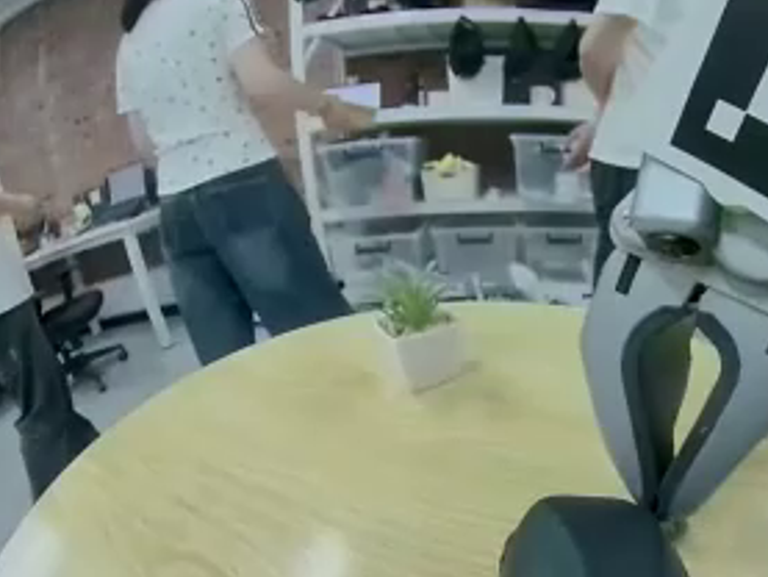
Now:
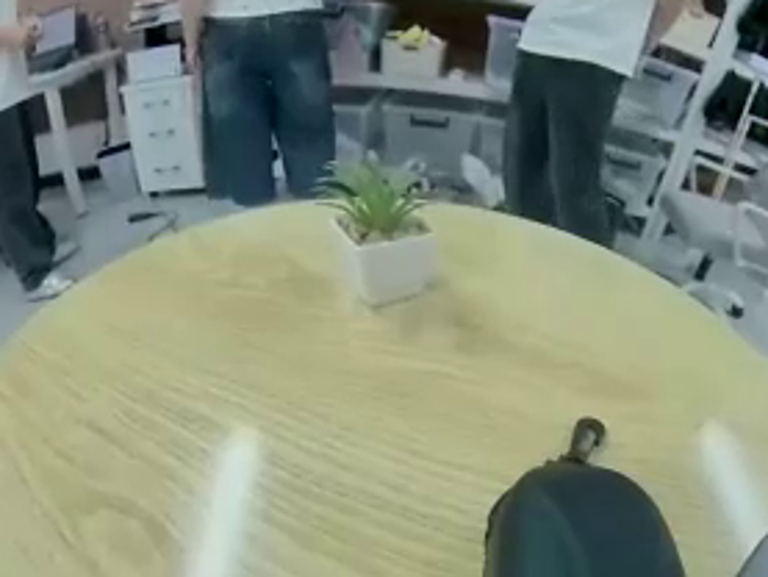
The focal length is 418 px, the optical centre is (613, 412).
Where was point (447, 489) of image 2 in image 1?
[481, 539]
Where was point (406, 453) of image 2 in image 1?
[444, 510]
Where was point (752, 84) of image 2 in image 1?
hidden
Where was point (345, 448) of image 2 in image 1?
[391, 509]
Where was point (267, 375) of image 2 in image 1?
[327, 455]
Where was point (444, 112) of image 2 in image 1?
[487, 228]
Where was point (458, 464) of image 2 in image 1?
[492, 517]
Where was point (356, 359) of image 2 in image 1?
[404, 436]
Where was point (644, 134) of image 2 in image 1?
hidden
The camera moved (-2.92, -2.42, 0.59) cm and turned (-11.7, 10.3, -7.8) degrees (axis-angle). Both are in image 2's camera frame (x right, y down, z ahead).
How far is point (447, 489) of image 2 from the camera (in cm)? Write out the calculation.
In image 1: (481, 539)
Lens distortion: small
Without the rotation = (481, 539) rotated by (11.7, -10.3, 7.8) degrees = (388, 432)
Disparity in x = 388 - 447 = -59 px
Pixels from centre = 388 - 613 = -225 px
Depth = (focal length * move right - pixels from centre * move ahead) / disparity = (418 * (-2.92) - (-225) * 0.59) / (-59) = (-1220.56 - (-132.75)) / (-59) = -1087.81 / (-59) = 18.4 cm
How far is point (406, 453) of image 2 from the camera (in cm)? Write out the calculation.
In image 1: (444, 510)
Lens distortion: too large to triangulate
Depth by eye: about 18.7 cm
